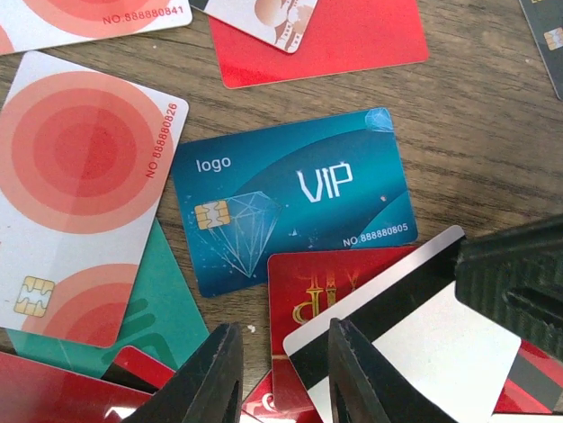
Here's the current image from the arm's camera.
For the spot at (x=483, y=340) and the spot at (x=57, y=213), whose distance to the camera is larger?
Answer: The spot at (x=483, y=340).
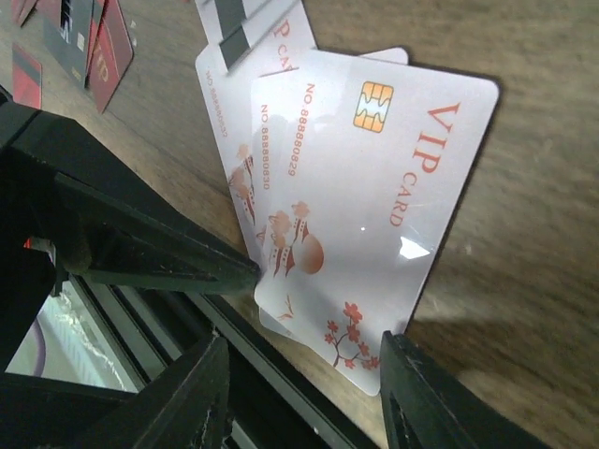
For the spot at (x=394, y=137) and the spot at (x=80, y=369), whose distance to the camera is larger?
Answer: The spot at (x=80, y=369).
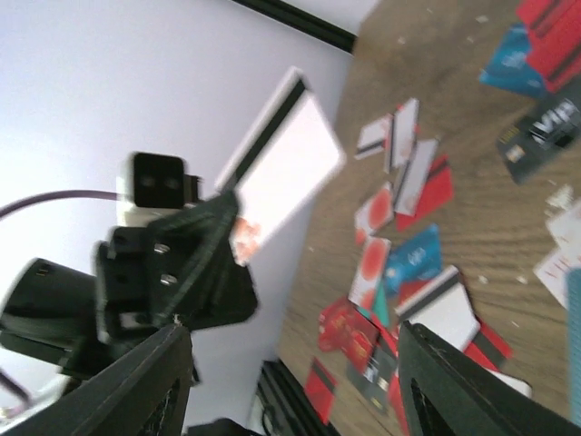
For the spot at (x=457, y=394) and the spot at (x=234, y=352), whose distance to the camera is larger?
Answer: The spot at (x=234, y=352).
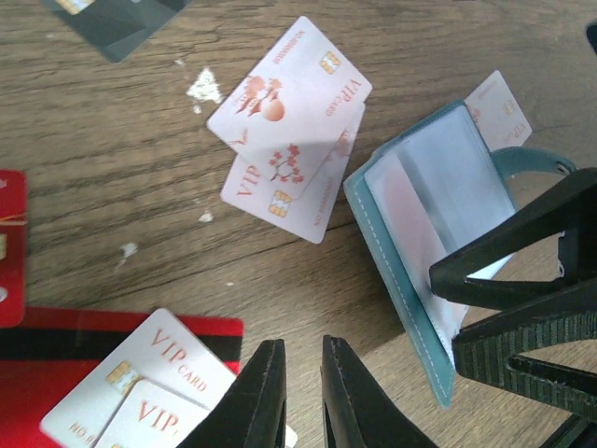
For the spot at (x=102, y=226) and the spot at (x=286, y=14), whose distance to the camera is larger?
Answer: The spot at (x=286, y=14).
